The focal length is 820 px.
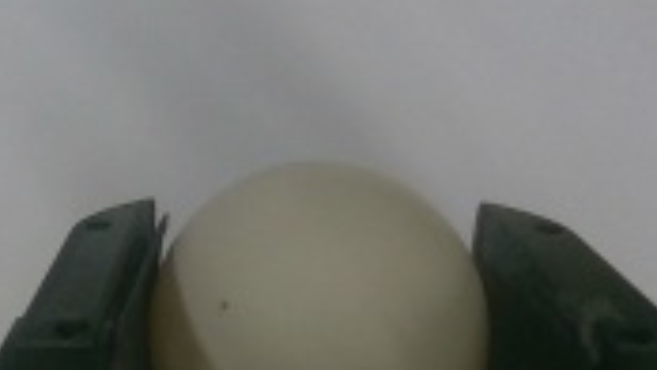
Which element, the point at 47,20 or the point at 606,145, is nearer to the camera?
the point at 47,20

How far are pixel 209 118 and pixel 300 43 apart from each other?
0.130 feet

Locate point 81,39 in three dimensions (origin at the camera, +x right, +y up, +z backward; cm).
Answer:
(-7.6, 4.4, -24.6)

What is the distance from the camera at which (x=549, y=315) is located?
0.081m

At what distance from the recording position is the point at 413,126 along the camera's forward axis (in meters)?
0.267

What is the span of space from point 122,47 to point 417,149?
0.318ft

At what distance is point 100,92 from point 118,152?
2.0 cm

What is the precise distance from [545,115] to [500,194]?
1.30 inches

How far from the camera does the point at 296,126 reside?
25.6 cm

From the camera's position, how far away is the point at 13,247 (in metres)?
0.223

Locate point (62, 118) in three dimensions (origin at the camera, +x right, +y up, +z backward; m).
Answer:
(-0.079, 0.020, -0.237)

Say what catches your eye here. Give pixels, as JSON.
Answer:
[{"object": "cream-white ball", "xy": [322, 337]}]

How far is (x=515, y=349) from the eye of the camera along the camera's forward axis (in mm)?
88

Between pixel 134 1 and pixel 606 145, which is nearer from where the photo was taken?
pixel 134 1

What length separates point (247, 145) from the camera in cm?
25.0

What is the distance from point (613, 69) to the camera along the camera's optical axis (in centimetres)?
29.2

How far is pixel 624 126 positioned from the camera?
0.287 m

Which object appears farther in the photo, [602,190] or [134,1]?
[602,190]
